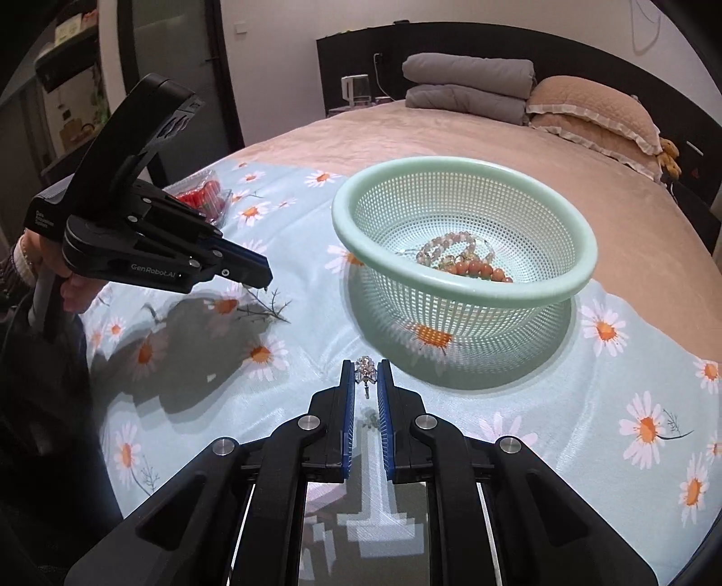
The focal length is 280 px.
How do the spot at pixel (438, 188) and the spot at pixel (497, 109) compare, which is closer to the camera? spot at pixel (438, 188)
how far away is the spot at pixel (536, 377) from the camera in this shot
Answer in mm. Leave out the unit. 161
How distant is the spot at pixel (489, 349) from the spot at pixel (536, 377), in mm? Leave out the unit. 43
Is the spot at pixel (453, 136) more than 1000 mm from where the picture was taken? No.
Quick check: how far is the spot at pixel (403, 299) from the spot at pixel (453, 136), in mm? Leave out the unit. 629
